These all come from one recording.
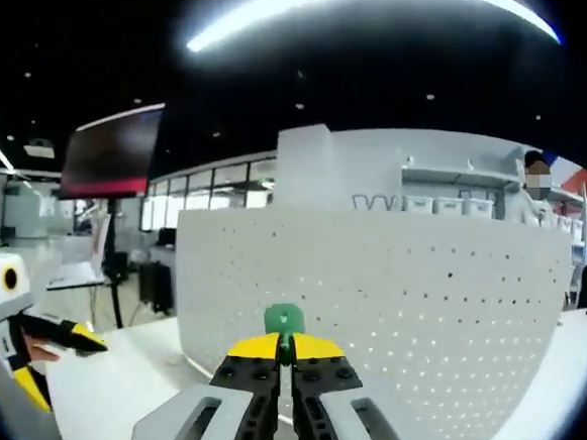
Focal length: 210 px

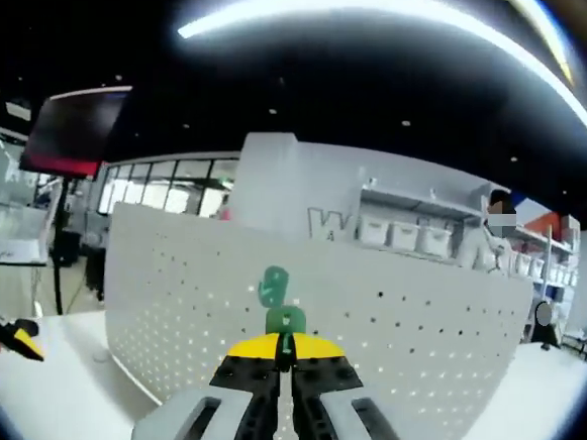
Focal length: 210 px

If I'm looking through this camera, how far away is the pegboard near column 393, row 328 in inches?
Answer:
About 6.7in.
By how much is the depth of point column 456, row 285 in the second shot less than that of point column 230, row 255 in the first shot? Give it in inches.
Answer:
7.0in.
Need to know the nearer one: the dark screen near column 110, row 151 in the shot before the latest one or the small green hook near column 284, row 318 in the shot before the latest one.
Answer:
The small green hook.
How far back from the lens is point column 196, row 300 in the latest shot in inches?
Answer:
About 9.3in.
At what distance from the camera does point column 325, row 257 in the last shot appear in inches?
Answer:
About 7.9in.
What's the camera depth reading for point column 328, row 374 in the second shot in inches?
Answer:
About 2.5in.
